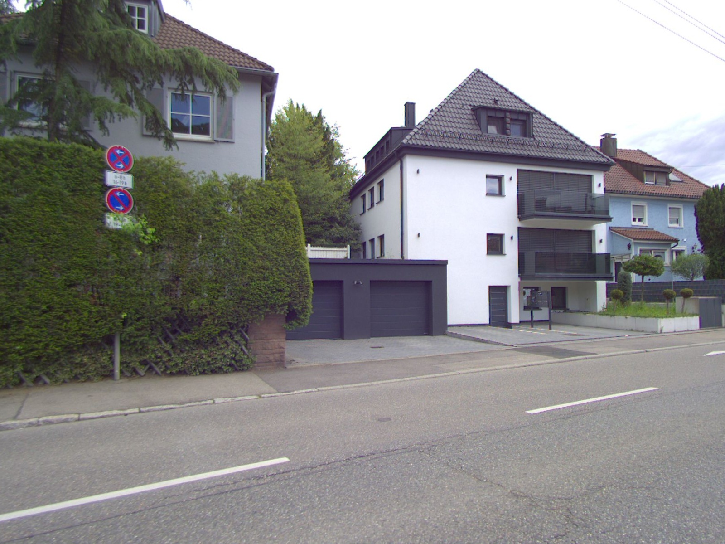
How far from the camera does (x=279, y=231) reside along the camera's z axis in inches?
342

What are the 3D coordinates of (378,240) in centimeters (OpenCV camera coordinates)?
(84, -154, 2320)

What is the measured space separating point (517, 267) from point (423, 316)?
6.45 metres

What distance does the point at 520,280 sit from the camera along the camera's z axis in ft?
72.5

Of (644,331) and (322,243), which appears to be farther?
(322,243)

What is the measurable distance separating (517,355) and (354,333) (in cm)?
662

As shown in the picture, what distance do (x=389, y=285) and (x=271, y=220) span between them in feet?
27.7

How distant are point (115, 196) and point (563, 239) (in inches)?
787

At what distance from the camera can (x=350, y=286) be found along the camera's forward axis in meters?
15.8

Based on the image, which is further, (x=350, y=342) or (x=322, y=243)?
(x=322, y=243)

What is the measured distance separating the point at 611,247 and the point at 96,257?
29.1 m

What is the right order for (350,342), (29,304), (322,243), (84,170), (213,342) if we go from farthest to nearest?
(322,243) → (350,342) → (213,342) → (84,170) → (29,304)

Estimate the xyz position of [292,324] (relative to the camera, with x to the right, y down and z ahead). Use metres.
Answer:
(-1.41, 1.02, 9.04)

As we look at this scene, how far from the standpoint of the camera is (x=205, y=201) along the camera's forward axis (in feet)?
25.9

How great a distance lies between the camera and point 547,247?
21.3 metres

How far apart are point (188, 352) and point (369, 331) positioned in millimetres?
9110

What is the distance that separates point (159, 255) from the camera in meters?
7.43

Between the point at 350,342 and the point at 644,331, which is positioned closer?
the point at 350,342

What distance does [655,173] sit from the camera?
30.6m

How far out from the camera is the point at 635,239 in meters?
27.0

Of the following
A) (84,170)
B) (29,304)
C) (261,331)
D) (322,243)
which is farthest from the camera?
(322,243)

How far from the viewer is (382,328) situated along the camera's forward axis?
53.8 ft

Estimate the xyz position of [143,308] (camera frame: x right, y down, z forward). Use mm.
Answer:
(-3564, 564, 7269)
